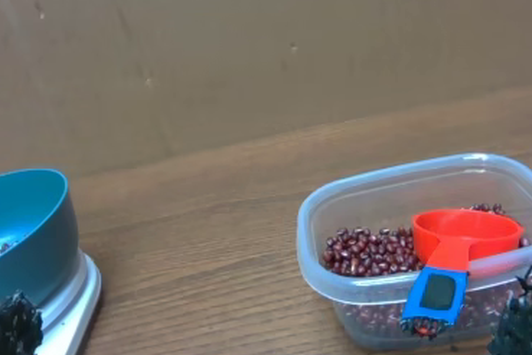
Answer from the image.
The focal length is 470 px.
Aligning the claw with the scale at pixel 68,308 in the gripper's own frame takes 161 mm to the left and 195 mm down.
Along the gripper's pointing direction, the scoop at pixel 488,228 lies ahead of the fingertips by 178 mm.
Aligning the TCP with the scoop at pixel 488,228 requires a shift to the right.
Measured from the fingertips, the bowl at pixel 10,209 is 419 mm away.
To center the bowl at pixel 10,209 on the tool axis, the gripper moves 246 mm to the left and 161 mm down.
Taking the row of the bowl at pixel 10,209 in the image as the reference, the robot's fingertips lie below it.
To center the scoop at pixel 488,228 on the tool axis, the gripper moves 136 mm to the right and 97 mm down.
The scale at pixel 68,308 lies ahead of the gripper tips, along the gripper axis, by 209 mm.
